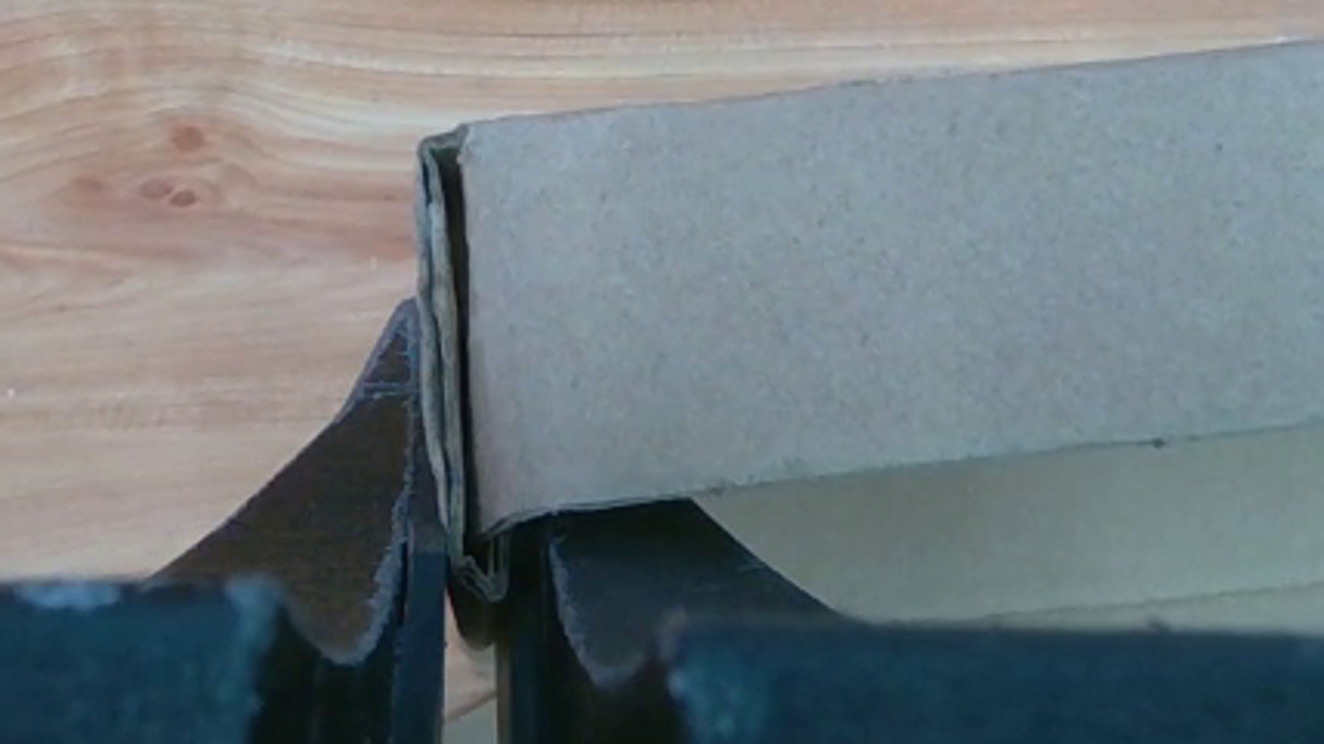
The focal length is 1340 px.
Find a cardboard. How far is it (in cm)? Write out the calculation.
Location: (915, 273)
Edges: (1083, 66), (1125, 443)
Size in the image = √((1125 − 1083)² + (443 − 66)²) = 379 px
Actual size ≈ 2.5 cm
Depth = focal length × actual size / size in the image = 1340 × 2.5 / 379 = 8.8 cm
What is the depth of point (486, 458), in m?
0.089
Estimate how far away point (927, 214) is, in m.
0.088
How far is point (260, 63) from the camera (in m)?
0.242
